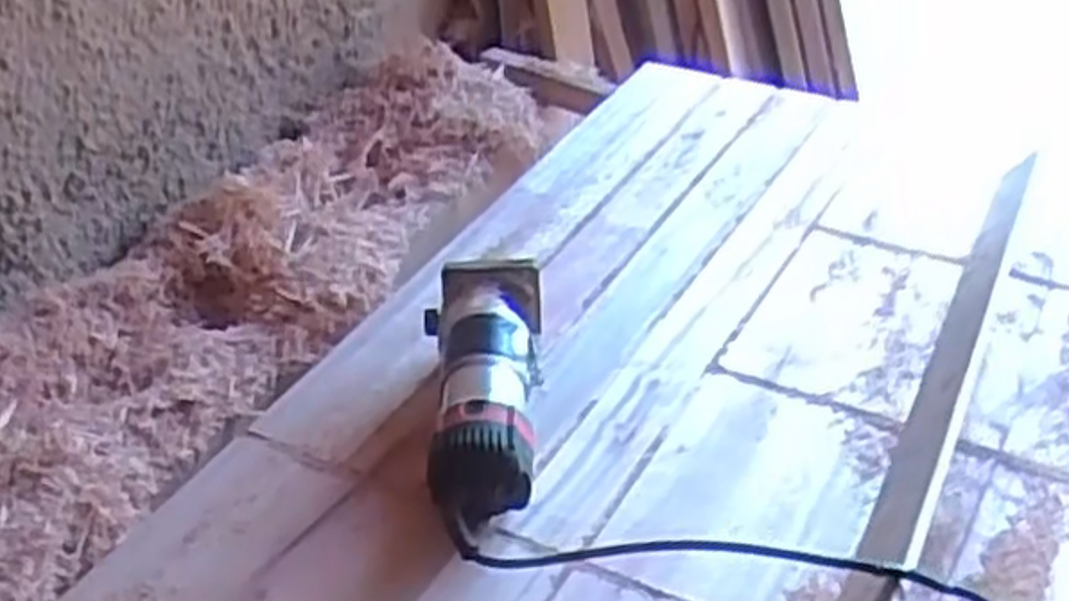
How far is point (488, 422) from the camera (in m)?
0.857
